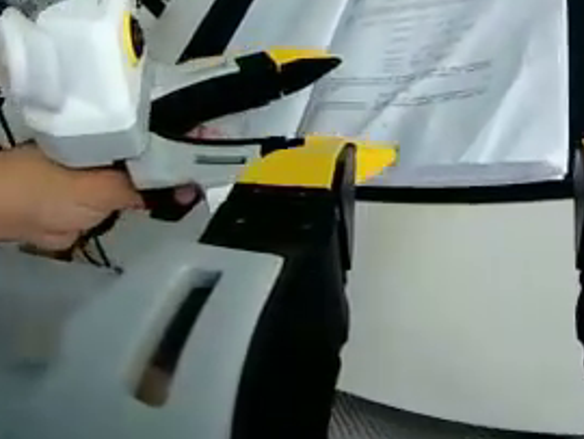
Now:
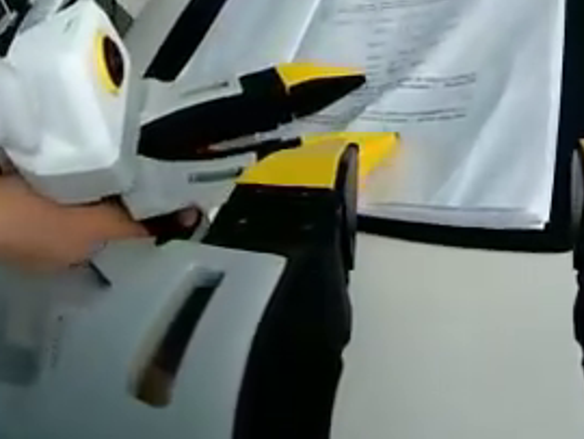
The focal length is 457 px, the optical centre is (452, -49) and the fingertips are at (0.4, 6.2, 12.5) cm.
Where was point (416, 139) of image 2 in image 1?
[440, 115]
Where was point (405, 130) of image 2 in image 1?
[429, 110]
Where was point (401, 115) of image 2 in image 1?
[426, 98]
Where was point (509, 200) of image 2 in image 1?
[532, 154]
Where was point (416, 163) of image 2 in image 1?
[440, 132]
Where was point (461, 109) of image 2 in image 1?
[482, 87]
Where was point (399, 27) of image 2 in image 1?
[419, 25]
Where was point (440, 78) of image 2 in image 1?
[461, 67]
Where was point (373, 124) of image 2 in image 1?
[398, 110]
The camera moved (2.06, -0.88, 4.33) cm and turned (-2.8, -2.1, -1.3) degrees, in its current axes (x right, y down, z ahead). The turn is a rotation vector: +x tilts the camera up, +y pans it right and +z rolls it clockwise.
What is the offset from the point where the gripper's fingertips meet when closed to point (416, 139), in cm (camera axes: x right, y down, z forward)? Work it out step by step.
Same point in image 1: (440, 115)
Lens distortion: significant, but it mostly cancels in the depth
Corrected for the turn = (440, 115) rotated by (2.8, 2.1, 1.3) degrees = (453, 90)
Shift in y = 90 − 139 = -49 px
Pixels from centre = 90 − (-49) = 139 px
Depth = (focal length × move down − pixels from centre × move ahead) ÷ shift = (457 × (-0.88) − 139 × 4.33) ÷ (-49) = (-402.16 − 601.87) ÷ (-49) = -1004.03 ÷ (-49) = 20.5 cm
Right of the camera ≈ -1.7 cm
Down from the camera ≈ 9.0 cm
From the fingertips = (right, down, depth) − fingertips = (-1.7, 9.0, 20.5) − (0.4, 6.2, 12.5) = (-2.1, 2.8, 8.0) cm
Would closing now pinch that exact spot? no
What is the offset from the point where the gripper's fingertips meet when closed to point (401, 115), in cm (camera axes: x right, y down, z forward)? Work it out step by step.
Same point in image 1: (426, 98)
Lens distortion: small
Corrected for the turn = (426, 98) rotated by (2.8, 2.1, 1.3) degrees = (440, 73)
Shift in y = 73 − 115 = -42 px
Pixels from centre = 73 − (-49) = 122 px
Depth = (focal length × move down − pixels from centre × move ahead) ÷ shift = (457 × (-0.88) − 122 × 4.33) ÷ (-42) = (-402.16 − 528.26) ÷ (-42) = -930.42 ÷ (-42) = 22.2 cm
Right of the camera ≈ -2.6 cm
Down from the camera ≈ 8.4 cm
From the fingertips = (right, down, depth) − fingertips = (-2.6, 8.4, 22.2) − (0.4, 6.2, 12.5) = (-3.0, 2.2, 9.7) cm
Would closing now pinch that exact spot? no
